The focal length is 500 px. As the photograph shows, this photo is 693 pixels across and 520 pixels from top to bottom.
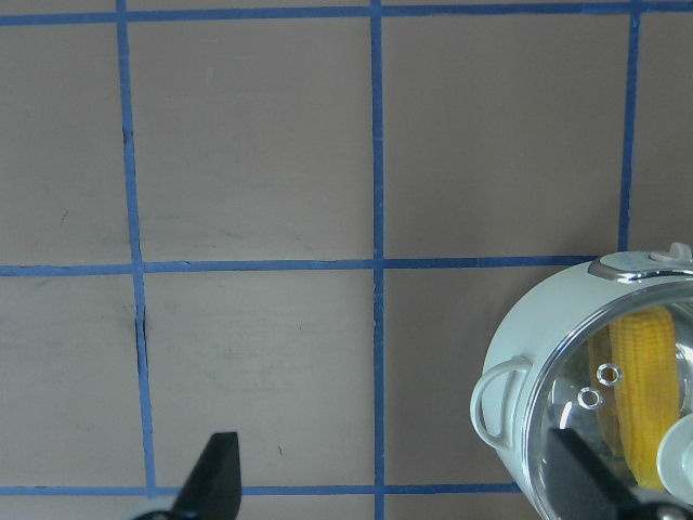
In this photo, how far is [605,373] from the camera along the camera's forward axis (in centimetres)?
44.0

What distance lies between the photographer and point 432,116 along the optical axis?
48.1 centimetres

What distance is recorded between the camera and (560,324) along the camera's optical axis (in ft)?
1.275

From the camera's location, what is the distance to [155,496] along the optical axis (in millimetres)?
531

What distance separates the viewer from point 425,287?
501 mm

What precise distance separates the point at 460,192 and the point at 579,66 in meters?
0.161

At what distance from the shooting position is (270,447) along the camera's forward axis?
1.715 feet

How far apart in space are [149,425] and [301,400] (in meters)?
0.161

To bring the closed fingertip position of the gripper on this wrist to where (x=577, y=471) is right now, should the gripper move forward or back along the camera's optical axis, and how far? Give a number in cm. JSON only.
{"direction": "back", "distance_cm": 3.6}

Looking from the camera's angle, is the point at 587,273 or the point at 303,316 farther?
the point at 303,316

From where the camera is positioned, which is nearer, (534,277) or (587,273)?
(587,273)

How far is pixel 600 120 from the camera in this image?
0.480 meters

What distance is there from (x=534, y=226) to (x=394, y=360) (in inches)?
7.56

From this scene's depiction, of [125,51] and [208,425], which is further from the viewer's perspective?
[208,425]

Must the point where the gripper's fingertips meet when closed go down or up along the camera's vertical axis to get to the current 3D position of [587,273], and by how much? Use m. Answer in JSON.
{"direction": "up", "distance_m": 0.046}

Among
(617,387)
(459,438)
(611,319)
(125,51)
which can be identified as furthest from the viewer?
(459,438)

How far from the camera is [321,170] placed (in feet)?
1.600

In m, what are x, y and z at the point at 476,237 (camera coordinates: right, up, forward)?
(0.124, 0.021, 0.495)

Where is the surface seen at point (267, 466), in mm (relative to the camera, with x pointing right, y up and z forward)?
(-87, -217, 525)

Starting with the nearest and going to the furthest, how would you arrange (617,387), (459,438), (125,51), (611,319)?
1. (611,319)
2. (617,387)
3. (125,51)
4. (459,438)

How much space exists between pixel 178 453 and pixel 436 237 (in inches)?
13.76

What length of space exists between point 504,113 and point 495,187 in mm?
71

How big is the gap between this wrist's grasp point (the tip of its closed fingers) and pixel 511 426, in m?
0.272

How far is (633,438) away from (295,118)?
0.420m

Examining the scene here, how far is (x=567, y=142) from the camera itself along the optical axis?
0.483 meters

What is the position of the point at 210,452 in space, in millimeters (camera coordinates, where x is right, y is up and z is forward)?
(-37, -51, 132)

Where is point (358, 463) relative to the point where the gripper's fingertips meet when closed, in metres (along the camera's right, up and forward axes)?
(-0.004, -0.155, 0.363)
